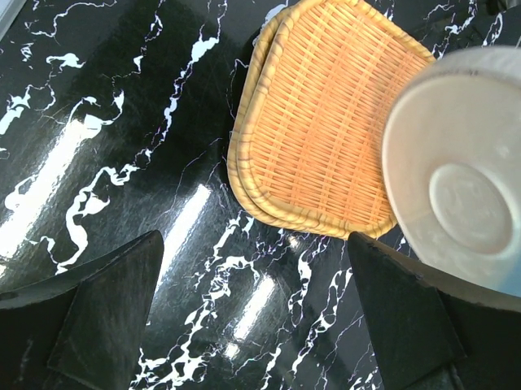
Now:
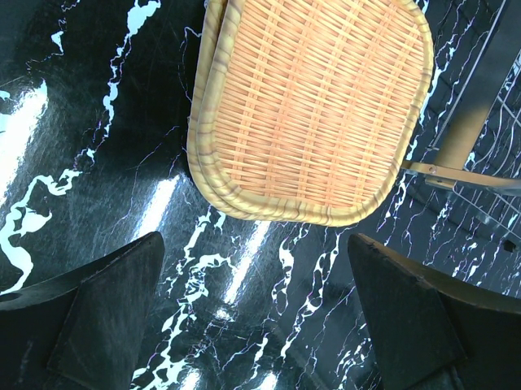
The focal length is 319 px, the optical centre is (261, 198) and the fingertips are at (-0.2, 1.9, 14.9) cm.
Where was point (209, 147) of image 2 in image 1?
[247, 154]
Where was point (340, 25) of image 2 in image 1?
[364, 65]
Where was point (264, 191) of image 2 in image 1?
[290, 199]
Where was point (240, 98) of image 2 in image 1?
[276, 117]
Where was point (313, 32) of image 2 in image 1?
[341, 69]
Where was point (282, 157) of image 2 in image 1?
[307, 172]
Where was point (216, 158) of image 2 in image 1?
[251, 165]
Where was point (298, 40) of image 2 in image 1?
[328, 74]
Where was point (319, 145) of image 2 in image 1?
[341, 166]
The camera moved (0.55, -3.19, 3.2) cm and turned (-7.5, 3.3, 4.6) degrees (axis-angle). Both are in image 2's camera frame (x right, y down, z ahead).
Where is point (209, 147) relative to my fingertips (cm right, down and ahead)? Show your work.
In image 1: (247, 154)
Lens distortion: small
Without the rotation = (247, 154) rotated by (7.5, -3.3, -4.6) degrees = (223, 112)
Shift in y = 112 − 147 = -35 px
Pixels from centre = 112 − 198 = -86 px
Depth = (focal length × move down − pixels from centre × move ahead) / shift = (319 × (-3.19) − (-86) × 3.2) / (-35) = (-1017.61 − (-275.2)) / (-35) = -742.41 / (-35) = 21.2 cm
Right of the camera = (x − centre x) × depth / focal length = (209 − 261) × 21.2 / 319 = -3.5 cm
Down from the camera = (y − centre y) × depth / focal length = (147 − 198) × 21.2 / 319 = -3.4 cm
From the fingertips = (right, down, depth) − fingertips = (-3.5, -3.4, 21.2) − (-0.2, 1.9, 14.9) = (-3.3, -5.3, 6.3) cm
Would the fingertips close on that exact spot? no
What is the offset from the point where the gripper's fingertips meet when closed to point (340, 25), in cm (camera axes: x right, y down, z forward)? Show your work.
In image 1: (364, 65)
Lens distortion: small
Without the rotation = (364, 65) rotated by (7.5, -3.3, -4.6) degrees = (337, 8)
Shift in y = 8 − 25 = -17 px
Pixels from centre = 8 − 198 = -190 px
Depth = (focal length × move down − pixels from centre × move ahead) / shift = (319 × (-3.19) − (-190) × 3.2) / (-17) = (-1017.61 − (-608)) / (-17) = -409.61 / (-17) = 24.1 cm
Right of the camera ≈ 6.1 cm
Down from the camera ≈ -13.2 cm
From the fingertips = (right, down, depth) − fingertips = (6.1, -13.2, 24.1) − (-0.2, 1.9, 14.9) = (6.3, -15.1, 9.2) cm
Would the fingertips close on that exact spot? no
